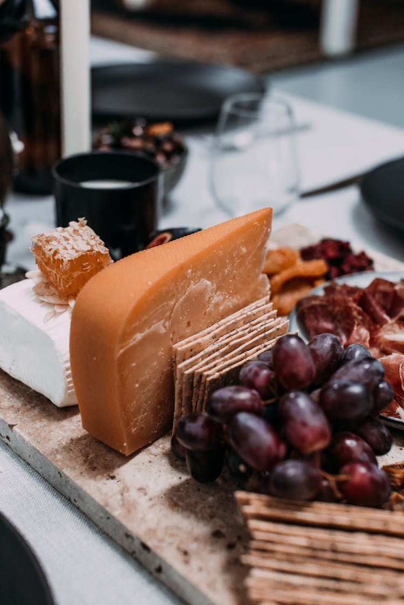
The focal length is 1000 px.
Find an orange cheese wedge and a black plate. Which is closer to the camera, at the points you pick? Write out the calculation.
Orange cheese wedge: pixel (155, 322), depth ≈ 59.6 cm
Black plate: pixel (166, 90), depth ≈ 119.9 cm
Comparison: 59.6 < 119.9
Closer to the camera: orange cheese wedge
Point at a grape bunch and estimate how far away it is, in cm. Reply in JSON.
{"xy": [297, 424], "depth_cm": 53.9}
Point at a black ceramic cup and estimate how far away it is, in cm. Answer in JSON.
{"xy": [110, 197], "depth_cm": 74.3}
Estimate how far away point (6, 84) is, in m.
0.899
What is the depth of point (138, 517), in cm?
57.5
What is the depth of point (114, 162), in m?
0.816
